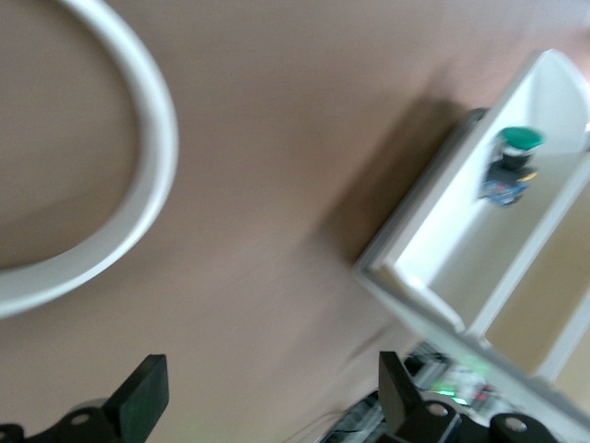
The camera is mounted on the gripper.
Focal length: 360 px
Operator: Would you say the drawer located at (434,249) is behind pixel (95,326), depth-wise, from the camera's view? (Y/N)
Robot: Y
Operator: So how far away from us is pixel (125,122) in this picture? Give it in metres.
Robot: 0.194 metres
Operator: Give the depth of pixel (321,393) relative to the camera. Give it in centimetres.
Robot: 59.4 centimetres
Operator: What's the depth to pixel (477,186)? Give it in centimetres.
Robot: 40.6 centimetres
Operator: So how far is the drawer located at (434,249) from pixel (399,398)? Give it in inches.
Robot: 13.0 inches
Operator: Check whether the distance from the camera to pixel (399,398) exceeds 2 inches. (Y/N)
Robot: Y
